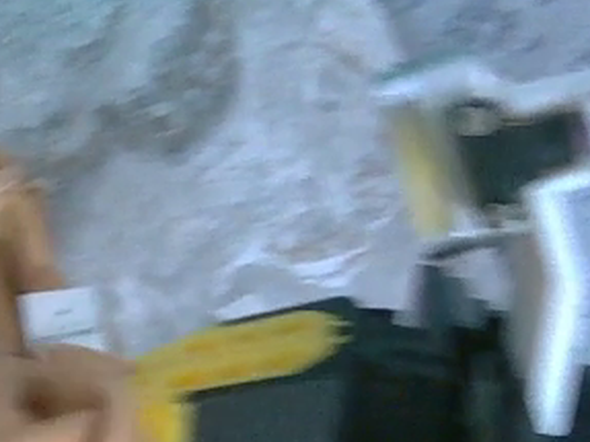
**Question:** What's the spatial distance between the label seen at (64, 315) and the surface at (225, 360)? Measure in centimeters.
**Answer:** About 10.2 cm.

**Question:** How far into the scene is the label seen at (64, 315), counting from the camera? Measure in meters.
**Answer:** It's about 0.274 m away.

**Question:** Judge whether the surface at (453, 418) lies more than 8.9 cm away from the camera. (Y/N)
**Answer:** Y

